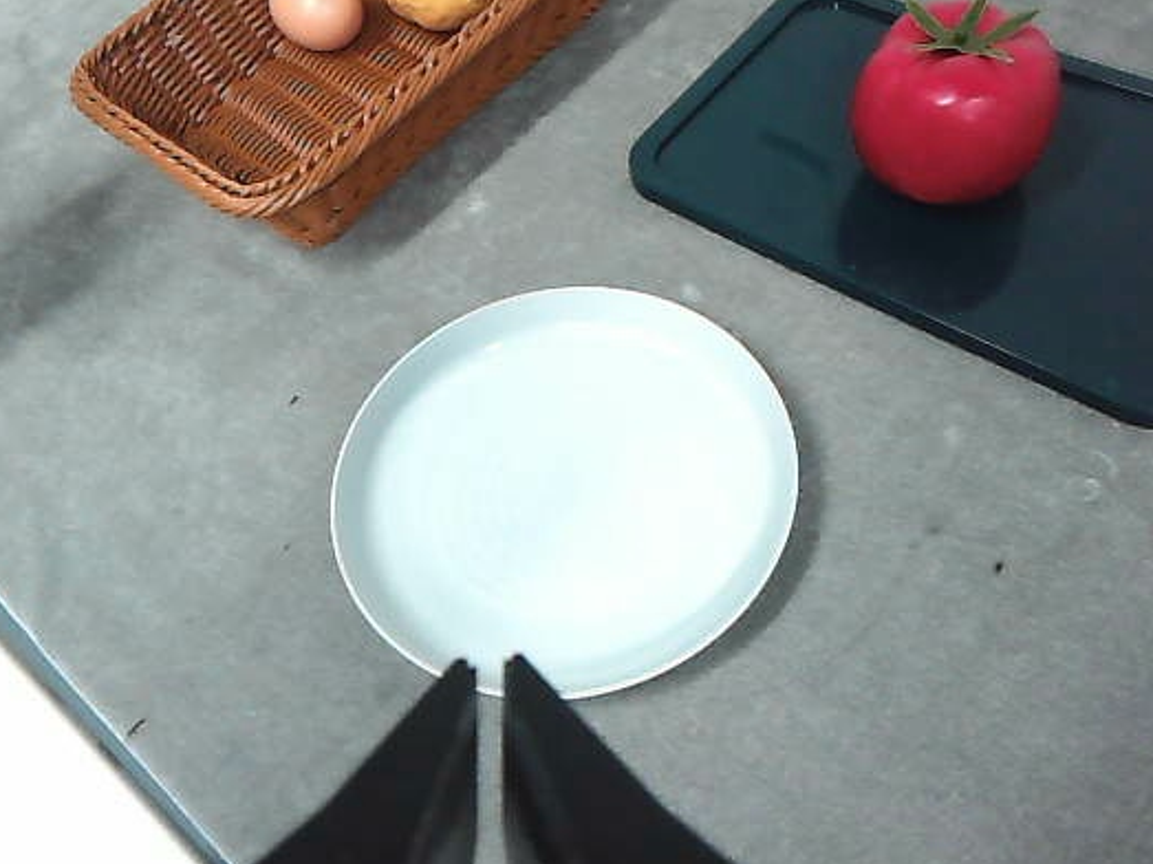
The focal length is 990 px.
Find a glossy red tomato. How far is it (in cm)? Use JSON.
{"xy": [955, 111], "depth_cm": 38.1}
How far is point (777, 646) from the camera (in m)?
0.35
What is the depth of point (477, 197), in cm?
50.5
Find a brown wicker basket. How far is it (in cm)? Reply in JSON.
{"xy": [287, 135], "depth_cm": 55.2}
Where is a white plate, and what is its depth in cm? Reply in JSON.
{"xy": [563, 488], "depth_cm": 40.3}
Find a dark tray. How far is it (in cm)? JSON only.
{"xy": [1048, 278], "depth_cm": 40.2}
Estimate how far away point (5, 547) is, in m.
0.46
